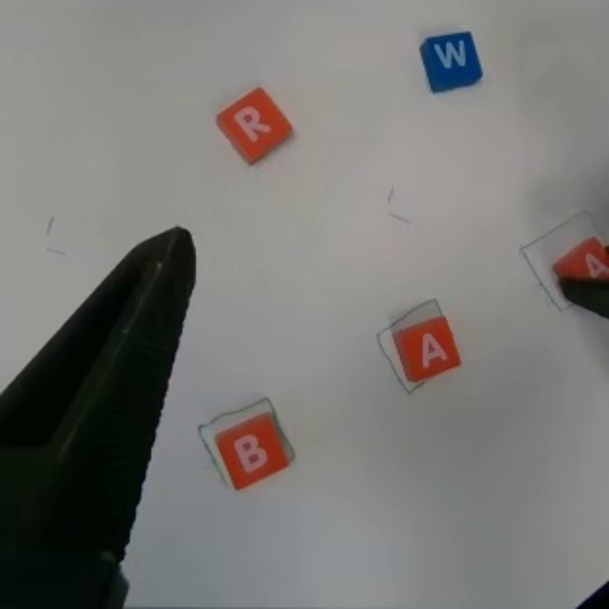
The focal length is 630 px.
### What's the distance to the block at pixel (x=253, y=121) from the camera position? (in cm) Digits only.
33.8

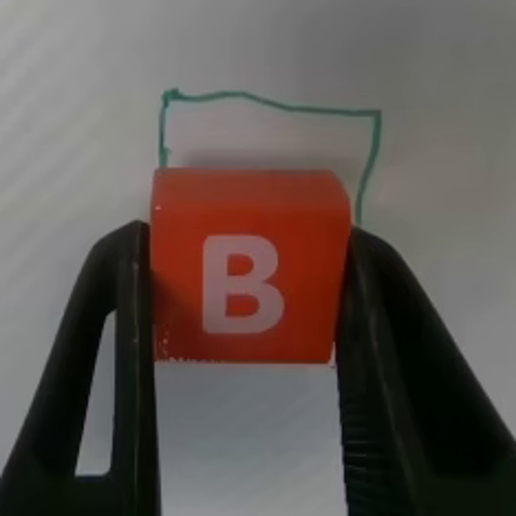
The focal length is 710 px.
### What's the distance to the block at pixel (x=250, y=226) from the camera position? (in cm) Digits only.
10.9

